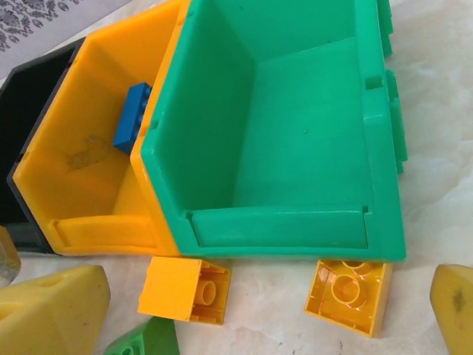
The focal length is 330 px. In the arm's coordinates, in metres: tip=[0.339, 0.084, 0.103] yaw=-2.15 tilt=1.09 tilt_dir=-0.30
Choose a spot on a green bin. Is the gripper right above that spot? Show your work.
Green bin: pixel (277, 242)
Where the gripper would land: (345, 313)
Offset right in the picture ~ -0.026 m
Offset up in the picture ~ 0.032 m
Picture right, in the arm's axes = (cos(yaw), sin(yaw)) = (cos(-2.15), sin(-2.15)) = (-0.547, -0.837)
Picture up, in the arm's axes = (-sin(yaw), cos(yaw)) = (0.837, -0.547)
Move = offset right * picture right + offset up * picture up = -0.026 * (-0.547, -0.837) + 0.032 * (0.837, -0.547) = (0.041, 0.004) m
Target = tip + move = (0.339, 0.084) + (0.041, 0.004) = (0.380, 0.088) m
Distance to move = sqrt(0.041**2 + 0.004**2) = 0.041 m
Lined up (within 0.02 m)? 0.041 >= 0.02, so no
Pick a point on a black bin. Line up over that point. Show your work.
Black bin: pixel (25, 103)
Where the gripper would land: (345, 313)
Offset right in the picture ~ -0.295 m
Offset up in the picture ~ 0.208 m
Picture right, in the arm's axes = (cos(yaw), sin(yaw)) = (cos(-2.15), sin(-2.15)) = (-0.547, -0.837)
Picture up, in the arm's axes = (-sin(yaw), cos(yaw)) = (0.837, -0.547)
Move = offset right * picture right + offset up * picture up = -0.295 * (-0.547, -0.837) + 0.208 * (0.837, -0.547) = (0.335, 0.133) m
Target = tip + move = (0.339, 0.084) + (0.335, 0.133) = (0.674, 0.217) m
Distance to move = sqrt(0.335**2 + 0.133**2) = 0.360 m
Lined up already (within 0.02 m)? 0.360 >= 0.02, so no
